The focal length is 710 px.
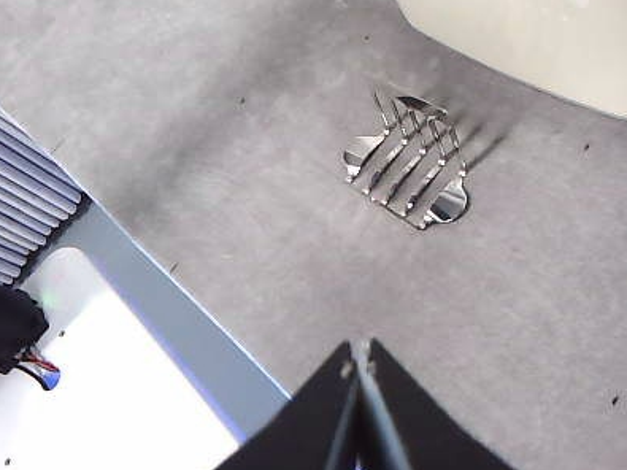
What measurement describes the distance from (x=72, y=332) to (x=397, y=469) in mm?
560

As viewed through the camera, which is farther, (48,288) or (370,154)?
(48,288)

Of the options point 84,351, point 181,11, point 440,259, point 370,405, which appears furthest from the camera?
point 181,11

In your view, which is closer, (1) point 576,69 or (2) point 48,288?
(1) point 576,69

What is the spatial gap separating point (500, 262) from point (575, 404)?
0.100m

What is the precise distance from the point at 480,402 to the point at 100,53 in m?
0.532

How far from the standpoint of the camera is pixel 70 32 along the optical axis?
78.4cm

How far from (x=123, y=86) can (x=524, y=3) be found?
43.9 cm

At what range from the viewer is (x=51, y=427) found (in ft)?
1.887

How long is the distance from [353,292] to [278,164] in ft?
0.450

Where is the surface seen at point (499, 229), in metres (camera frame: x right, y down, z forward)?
(0.123, -0.004, 0.466)

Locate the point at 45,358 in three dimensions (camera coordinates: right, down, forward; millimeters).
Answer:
(-217, 100, 602)

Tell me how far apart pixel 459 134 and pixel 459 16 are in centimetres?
8.6

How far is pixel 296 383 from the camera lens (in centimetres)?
49.3

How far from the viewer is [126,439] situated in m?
0.538

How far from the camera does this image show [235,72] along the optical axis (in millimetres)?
644

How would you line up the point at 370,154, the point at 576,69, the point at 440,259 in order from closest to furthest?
the point at 576,69, the point at 440,259, the point at 370,154

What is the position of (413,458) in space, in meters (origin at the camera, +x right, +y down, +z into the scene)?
(0.012, 0.027, 0.087)

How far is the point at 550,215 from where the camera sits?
454 mm

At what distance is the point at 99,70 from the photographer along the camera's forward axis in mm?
736

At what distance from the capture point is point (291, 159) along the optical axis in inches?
22.61

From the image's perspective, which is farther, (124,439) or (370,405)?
(124,439)

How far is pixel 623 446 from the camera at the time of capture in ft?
1.255
